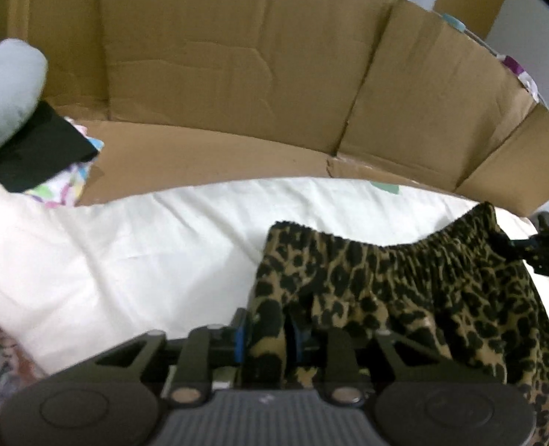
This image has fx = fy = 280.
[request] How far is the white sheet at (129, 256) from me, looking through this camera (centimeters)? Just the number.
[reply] 16.9
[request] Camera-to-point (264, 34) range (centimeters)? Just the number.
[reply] 22.9
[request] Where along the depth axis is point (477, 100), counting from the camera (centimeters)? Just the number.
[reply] 25.2
